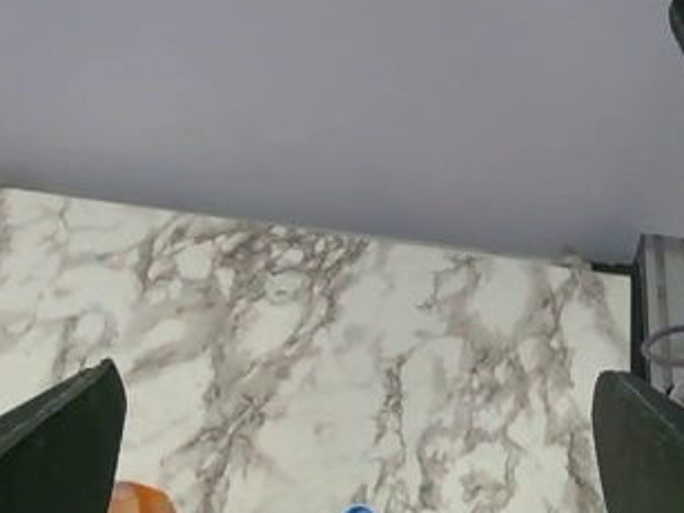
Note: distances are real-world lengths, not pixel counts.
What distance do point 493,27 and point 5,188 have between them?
0.568m

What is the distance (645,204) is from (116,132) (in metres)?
0.567

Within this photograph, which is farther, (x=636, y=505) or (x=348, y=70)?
(x=348, y=70)

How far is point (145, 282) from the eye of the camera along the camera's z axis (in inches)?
34.49

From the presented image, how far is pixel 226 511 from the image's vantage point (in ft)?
2.219

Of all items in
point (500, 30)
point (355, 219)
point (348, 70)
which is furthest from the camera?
point (355, 219)

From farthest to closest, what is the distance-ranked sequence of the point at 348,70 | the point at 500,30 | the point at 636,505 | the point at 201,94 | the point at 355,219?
the point at 355,219
the point at 201,94
the point at 348,70
the point at 500,30
the point at 636,505

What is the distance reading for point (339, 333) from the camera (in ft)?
2.678

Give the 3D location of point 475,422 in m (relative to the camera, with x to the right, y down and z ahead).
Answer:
(0.114, 0.141, 0.734)

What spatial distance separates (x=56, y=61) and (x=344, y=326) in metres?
0.411

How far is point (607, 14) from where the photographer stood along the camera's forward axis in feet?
2.485

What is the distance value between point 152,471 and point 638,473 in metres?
0.632

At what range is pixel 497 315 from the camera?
83.0 centimetres

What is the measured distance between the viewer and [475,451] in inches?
28.01

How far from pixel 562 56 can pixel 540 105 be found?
0.181 feet

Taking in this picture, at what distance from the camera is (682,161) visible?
0.839 metres

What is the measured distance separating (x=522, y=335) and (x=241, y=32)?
1.291ft

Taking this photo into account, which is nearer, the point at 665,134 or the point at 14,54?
the point at 665,134

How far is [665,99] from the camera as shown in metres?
0.800

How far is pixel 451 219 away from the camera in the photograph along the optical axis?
3.085 feet

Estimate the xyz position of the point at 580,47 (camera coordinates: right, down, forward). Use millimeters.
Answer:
(216, -188, 783)

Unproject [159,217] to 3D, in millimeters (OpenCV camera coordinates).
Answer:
(-195, -41, 954)

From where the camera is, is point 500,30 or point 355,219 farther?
point 355,219
